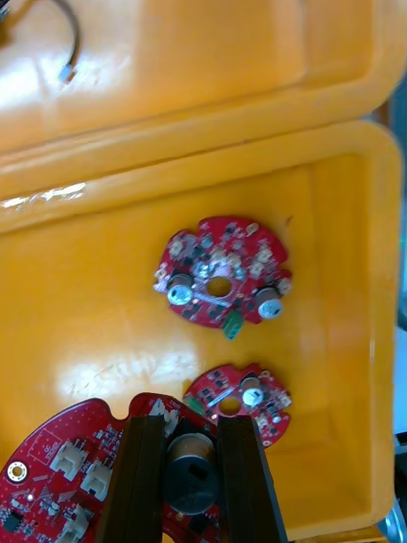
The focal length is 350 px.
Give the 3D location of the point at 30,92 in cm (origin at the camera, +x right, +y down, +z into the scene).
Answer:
(-10.0, -10.3, 19.4)

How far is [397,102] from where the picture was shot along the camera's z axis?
0.20m

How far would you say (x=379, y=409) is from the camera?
0.762ft

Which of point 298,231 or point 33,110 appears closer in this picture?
point 33,110

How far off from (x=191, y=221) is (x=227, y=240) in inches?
1.06

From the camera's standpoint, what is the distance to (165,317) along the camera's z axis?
261mm

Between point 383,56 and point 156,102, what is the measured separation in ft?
0.39

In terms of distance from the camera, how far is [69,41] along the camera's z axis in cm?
18.6

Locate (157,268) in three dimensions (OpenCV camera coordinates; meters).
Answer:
(-0.032, -0.002, 0.243)

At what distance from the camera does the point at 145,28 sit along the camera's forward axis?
18.7 centimetres

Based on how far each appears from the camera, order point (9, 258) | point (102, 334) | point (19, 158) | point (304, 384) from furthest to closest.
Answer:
point (304, 384) > point (102, 334) > point (9, 258) > point (19, 158)

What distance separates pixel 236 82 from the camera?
202 millimetres

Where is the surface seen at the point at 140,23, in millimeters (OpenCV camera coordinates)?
(-35, -137, 185)

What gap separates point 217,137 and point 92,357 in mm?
196

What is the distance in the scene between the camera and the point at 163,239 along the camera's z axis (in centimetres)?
23.5

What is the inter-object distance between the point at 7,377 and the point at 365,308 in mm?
266

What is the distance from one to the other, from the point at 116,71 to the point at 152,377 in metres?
0.22

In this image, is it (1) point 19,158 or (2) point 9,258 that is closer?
(1) point 19,158

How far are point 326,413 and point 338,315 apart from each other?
0.398 feet

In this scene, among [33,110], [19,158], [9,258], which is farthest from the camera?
[9,258]

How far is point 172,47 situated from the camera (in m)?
0.19

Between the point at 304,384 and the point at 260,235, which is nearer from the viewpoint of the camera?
the point at 260,235

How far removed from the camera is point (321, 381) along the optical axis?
0.985 ft
